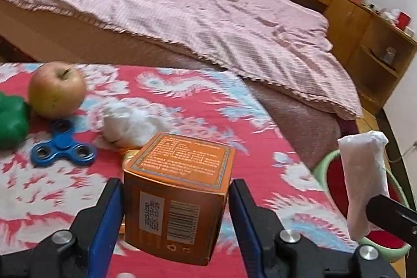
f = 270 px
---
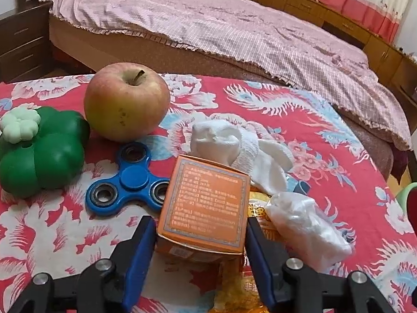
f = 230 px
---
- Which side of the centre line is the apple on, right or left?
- left
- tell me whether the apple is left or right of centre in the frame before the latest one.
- left
